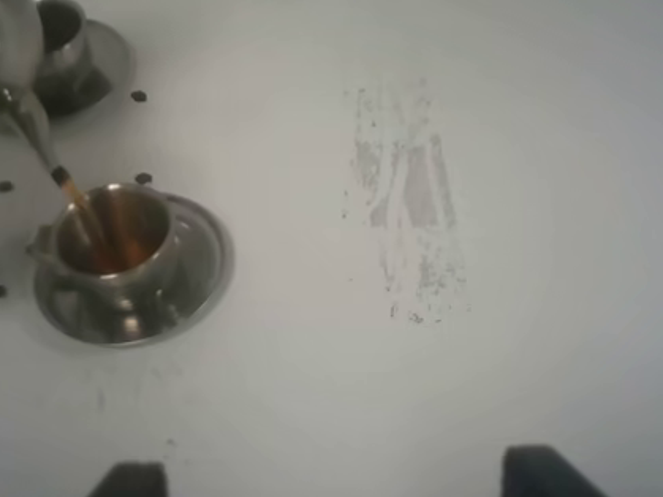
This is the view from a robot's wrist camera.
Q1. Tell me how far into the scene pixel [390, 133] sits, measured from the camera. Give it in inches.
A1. 20.3 in

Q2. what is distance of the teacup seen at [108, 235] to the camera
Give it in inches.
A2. 17.7 in

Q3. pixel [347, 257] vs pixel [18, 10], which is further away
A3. pixel [347, 257]

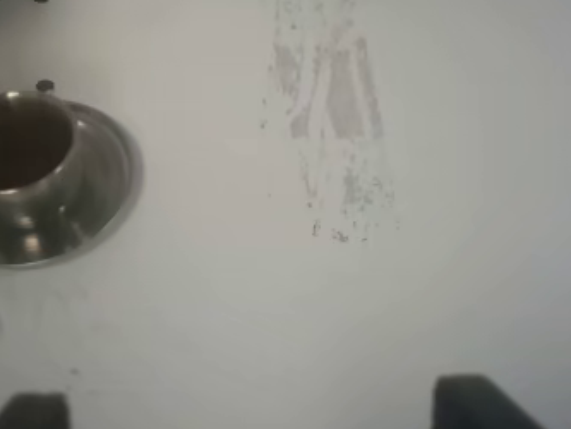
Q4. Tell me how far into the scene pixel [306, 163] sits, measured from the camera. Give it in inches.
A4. 18.3 in

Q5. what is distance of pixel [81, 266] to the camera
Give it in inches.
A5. 17.2 in

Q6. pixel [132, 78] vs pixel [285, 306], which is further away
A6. pixel [132, 78]

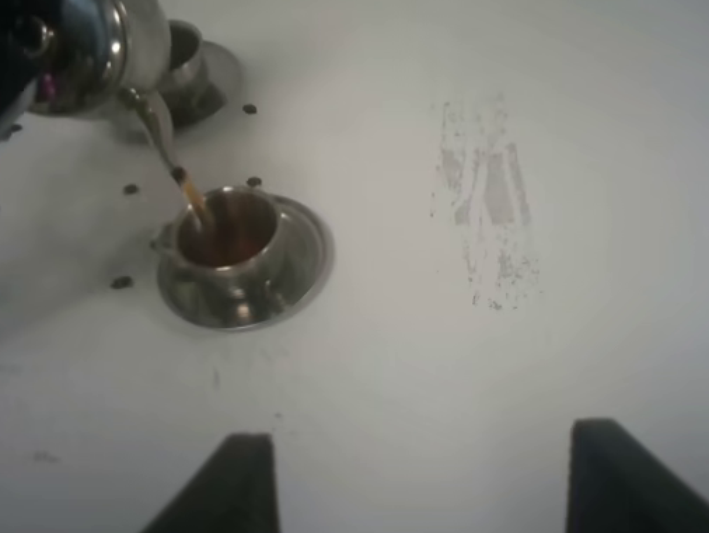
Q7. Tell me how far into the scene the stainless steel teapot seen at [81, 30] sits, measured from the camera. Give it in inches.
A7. 13.5 in

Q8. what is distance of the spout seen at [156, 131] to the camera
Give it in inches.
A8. 15.8 in

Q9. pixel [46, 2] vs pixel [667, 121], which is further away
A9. pixel [667, 121]

